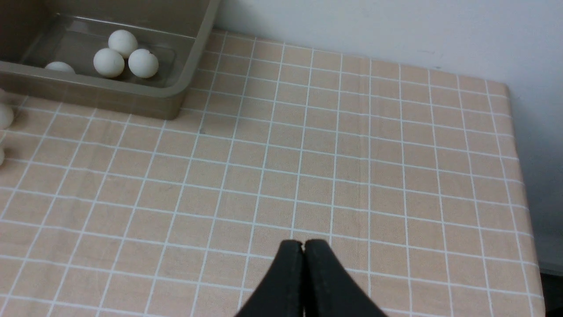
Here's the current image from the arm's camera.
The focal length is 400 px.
Operator: Estimate the distance between the camera and the surface at x=335, y=246. Reply in plain English.
Robot: The surface at x=335, y=246 lies at roughly 48 cm from the camera.
Operator: Can you tell if the surface at x=173, y=105 is closer to the camera than the surface at x=482, y=71? (Y/N)
Robot: Y
Operator: Distance between the surface at x=117, y=252 and the surface at x=482, y=71 please
Reply in plain English.
Robot: Measured point to point, the surface at x=117, y=252 and the surface at x=482, y=71 are 60 cm apart.
Operator: Along the viewing direction, how far away is the surface at x=117, y=252? Reply in plain English.
Robot: The surface at x=117, y=252 sits 45 cm from the camera.
